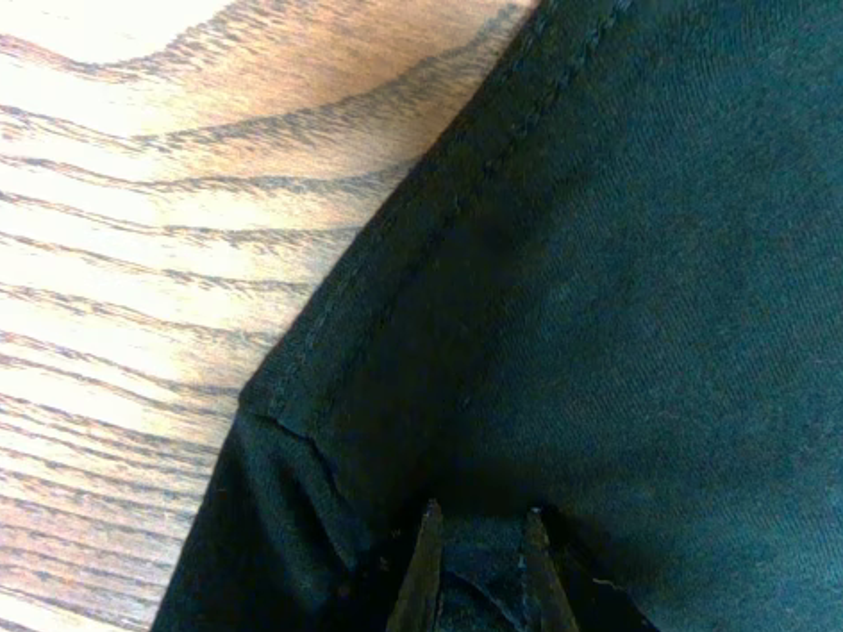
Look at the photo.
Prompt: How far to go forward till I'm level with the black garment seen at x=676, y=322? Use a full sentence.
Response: The forward offset of the black garment seen at x=676, y=322 from the gripper's fingertips along the tool axis is 1.1 cm.

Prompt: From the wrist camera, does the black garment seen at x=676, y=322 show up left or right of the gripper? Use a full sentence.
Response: Compared with the jaws, the black garment seen at x=676, y=322 is off to the right.

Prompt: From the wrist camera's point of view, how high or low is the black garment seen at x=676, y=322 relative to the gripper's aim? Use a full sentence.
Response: The TCP, moving up or down in the tool frame to center on the black garment seen at x=676, y=322, needs to go 3.2 cm up.

